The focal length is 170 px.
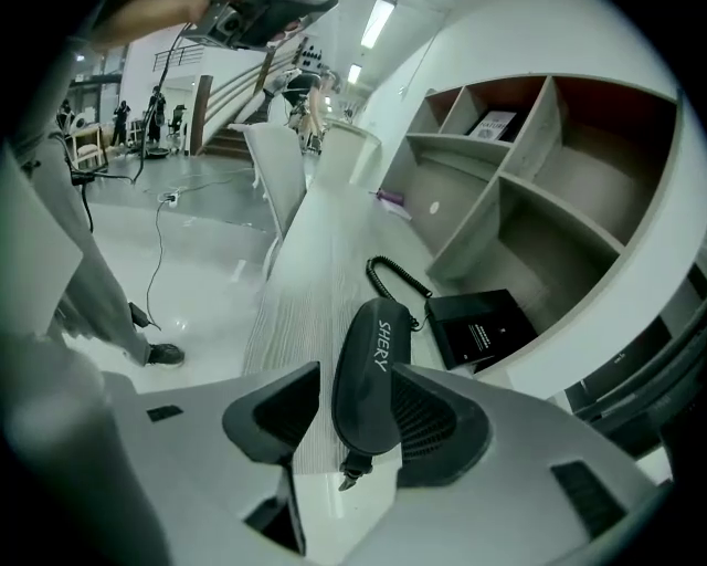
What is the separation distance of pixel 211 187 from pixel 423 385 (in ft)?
6.66

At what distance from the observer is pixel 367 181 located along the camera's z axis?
58.57 inches

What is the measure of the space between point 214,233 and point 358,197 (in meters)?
1.00

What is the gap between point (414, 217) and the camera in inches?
27.53

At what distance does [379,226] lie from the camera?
0.52 metres

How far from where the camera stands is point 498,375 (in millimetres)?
196

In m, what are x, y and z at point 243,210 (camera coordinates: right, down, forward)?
(-0.855, -0.564, 1.097)

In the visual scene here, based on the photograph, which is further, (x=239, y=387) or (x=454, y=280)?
(x=454, y=280)

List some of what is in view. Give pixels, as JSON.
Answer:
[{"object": "dark oblong zipped glasses case", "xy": [370, 364]}]

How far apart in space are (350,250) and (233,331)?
0.84m

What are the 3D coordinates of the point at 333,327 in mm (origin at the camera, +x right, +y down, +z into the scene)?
(-26, 54, 200)

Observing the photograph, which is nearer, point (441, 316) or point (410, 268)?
point (441, 316)

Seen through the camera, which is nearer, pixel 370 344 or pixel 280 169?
pixel 370 344

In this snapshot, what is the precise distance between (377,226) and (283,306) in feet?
1.35

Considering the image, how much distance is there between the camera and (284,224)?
35.3 centimetres

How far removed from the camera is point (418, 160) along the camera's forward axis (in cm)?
69.9

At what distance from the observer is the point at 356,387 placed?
0.461 ft

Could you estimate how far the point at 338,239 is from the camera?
35.9 cm
